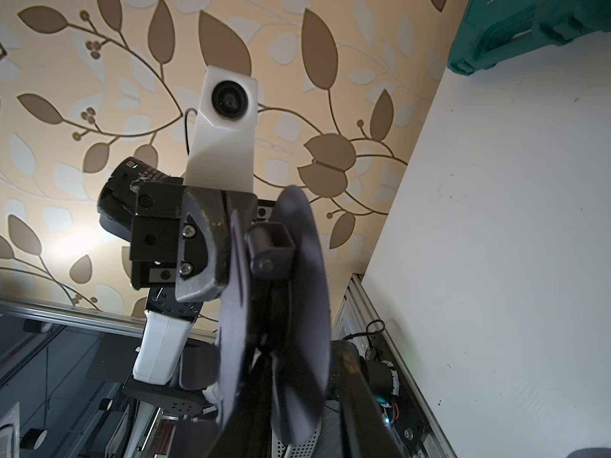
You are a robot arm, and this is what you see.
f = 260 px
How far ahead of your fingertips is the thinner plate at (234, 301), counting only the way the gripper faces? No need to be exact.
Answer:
~1cm
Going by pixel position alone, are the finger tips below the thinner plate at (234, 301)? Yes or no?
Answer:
yes
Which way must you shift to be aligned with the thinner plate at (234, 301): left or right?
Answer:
left
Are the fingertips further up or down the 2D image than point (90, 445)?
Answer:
up
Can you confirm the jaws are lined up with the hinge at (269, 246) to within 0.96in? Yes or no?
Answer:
no
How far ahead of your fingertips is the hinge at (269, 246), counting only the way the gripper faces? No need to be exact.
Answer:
~1cm
